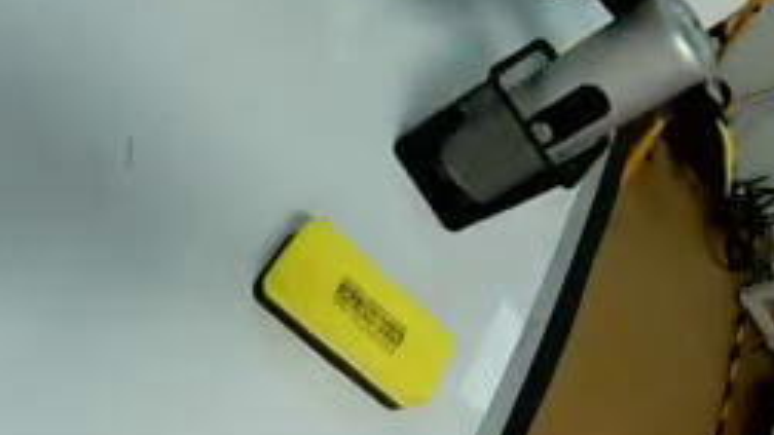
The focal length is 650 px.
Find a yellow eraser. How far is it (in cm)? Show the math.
Position in the image: (322, 288)
Edges: (280, 249), (436, 390)
Size in the image = sqrt((436 - 280)^2 + (390 - 249)^2) = 210 px
Physical size ≈ 11.3 cm
Distance = focal length * physical size / size in the image = 650 * 11.3 / 210 = 35.0 cm
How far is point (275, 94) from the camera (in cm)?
37.7
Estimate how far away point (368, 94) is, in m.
0.416
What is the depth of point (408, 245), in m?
0.396
